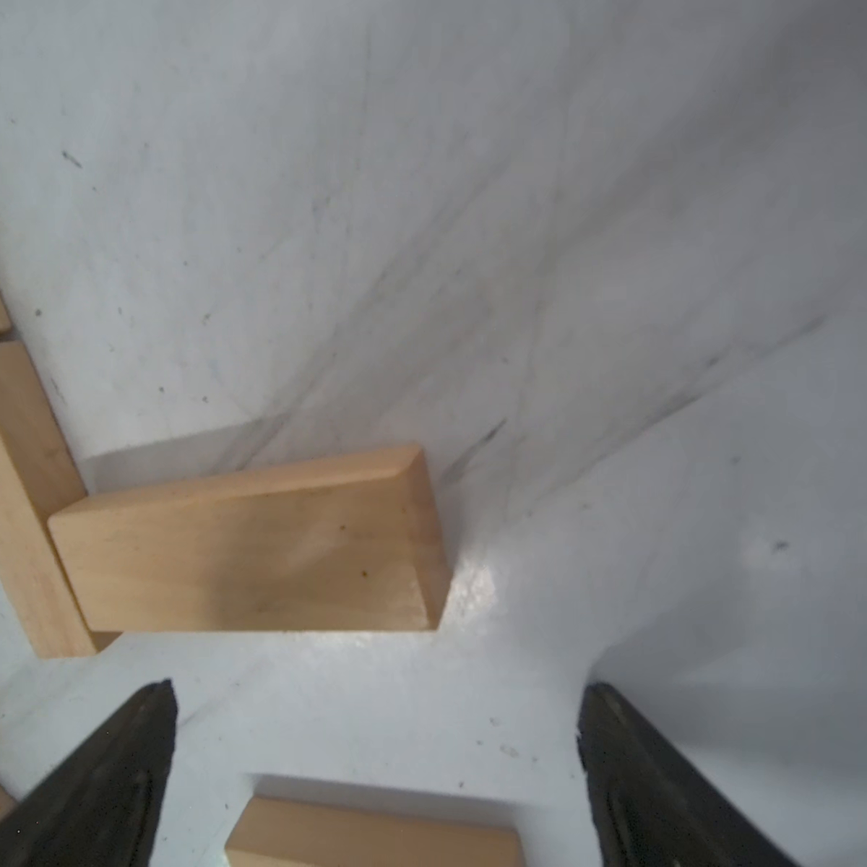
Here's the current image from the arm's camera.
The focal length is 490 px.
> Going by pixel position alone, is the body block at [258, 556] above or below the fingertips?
above
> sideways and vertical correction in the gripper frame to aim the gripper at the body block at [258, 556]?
left 2.4cm, up 2.7cm
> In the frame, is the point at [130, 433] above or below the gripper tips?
above
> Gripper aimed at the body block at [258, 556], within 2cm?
no
